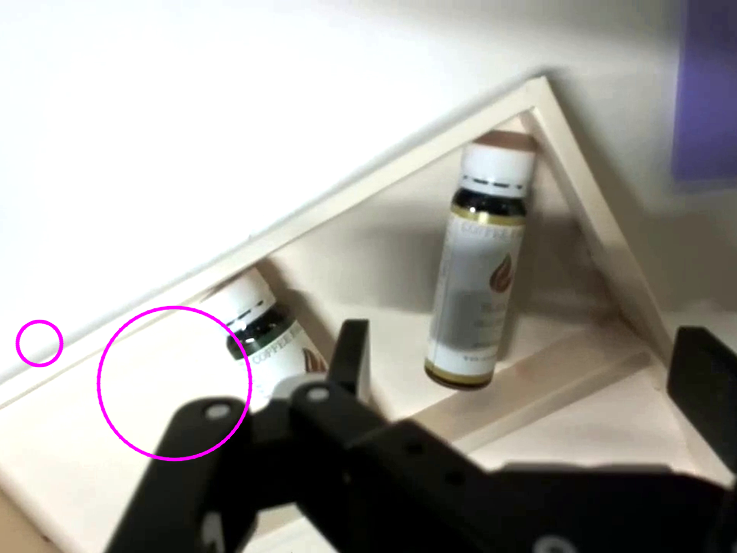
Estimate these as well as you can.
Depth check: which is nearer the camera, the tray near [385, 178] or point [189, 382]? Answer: tray near [385, 178]
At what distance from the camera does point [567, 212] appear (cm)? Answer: 18.5
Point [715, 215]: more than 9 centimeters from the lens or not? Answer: yes
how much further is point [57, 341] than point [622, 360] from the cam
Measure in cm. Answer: 3.6
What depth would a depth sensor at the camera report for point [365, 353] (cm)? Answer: 14.2
